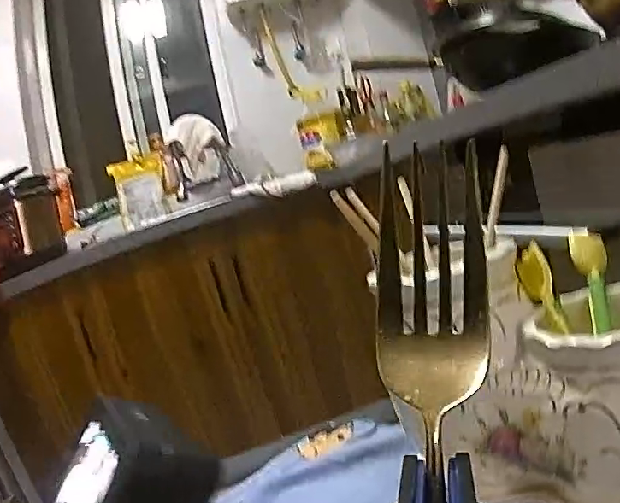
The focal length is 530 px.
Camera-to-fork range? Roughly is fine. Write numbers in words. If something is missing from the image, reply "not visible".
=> Twelve centimetres.
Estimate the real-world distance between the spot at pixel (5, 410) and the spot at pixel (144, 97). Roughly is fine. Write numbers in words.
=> One hundred thirty centimetres.
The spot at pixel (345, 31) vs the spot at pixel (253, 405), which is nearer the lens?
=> The spot at pixel (253, 405).
